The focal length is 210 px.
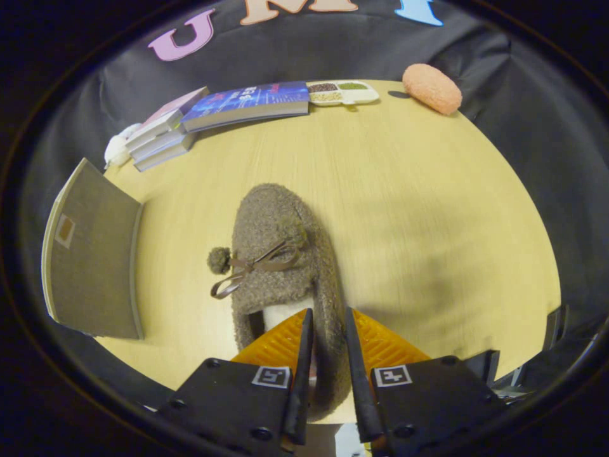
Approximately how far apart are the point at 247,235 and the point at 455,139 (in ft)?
1.280

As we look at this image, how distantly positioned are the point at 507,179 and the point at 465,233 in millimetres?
186

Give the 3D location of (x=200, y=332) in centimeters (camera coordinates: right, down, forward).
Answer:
(-13.2, 13.9, 19.9)

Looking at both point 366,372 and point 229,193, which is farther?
point 229,193

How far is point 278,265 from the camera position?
13.8 centimetres

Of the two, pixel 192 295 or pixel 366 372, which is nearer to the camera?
pixel 366 372

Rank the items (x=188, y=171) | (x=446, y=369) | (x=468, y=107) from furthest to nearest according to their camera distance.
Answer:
(x=468, y=107) → (x=188, y=171) → (x=446, y=369)

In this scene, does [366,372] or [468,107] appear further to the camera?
[468,107]

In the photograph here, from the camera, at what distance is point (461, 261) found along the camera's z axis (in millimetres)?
187

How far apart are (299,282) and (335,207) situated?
13.7 centimetres

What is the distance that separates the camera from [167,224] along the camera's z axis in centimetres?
28.3

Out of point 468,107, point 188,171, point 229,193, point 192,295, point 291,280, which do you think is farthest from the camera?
point 468,107

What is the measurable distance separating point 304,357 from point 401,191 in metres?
0.238

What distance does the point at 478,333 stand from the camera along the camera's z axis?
142 mm

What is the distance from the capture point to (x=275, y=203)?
0.183 meters

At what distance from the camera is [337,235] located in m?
0.229

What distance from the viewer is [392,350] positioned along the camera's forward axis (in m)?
0.081

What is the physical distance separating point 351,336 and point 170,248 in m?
0.278

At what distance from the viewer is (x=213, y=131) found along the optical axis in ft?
1.264

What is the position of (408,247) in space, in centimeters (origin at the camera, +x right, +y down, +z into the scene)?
(11.4, 2.4, 20.7)

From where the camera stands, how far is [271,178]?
28.7 cm

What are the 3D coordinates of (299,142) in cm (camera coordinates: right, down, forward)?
(-1.3, -16.1, 31.6)

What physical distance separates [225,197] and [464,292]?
34.0 cm
